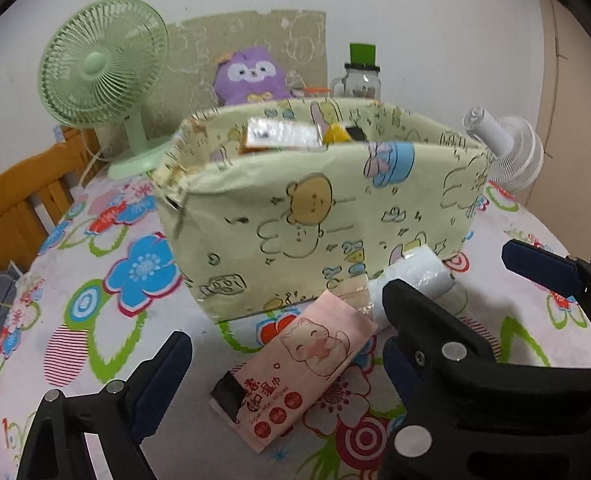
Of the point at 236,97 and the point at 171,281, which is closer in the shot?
the point at 171,281

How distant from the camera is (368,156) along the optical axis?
0.323ft

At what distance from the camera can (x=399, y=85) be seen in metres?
0.559

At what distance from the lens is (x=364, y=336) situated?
123mm

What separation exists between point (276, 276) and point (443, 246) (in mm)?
122

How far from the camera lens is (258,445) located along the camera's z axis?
9.0 cm

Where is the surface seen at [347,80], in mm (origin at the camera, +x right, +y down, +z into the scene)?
(104, -318, 423)

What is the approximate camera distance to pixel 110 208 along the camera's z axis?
282 mm

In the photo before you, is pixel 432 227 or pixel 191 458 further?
pixel 432 227

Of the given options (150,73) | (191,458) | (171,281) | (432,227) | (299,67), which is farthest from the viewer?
(299,67)

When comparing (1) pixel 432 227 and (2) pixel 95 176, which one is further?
(2) pixel 95 176

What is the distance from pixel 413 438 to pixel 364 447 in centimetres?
8.2

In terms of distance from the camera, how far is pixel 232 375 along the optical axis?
115 millimetres

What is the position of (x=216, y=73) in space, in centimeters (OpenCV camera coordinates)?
(-16.4, -36.7, 44.7)

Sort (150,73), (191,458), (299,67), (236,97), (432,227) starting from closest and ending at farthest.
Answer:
(191,458) → (432,227) → (150,73) → (236,97) → (299,67)

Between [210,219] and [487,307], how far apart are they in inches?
7.59

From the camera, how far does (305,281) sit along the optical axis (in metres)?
0.138

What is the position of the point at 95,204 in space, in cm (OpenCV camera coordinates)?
(-30.6, -6.4, 29.9)

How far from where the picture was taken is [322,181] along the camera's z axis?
9.8cm

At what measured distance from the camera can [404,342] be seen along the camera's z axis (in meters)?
0.070

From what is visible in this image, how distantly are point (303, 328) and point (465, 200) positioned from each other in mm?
129

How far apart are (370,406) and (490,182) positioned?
0.394 m

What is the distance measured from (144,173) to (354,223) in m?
0.386
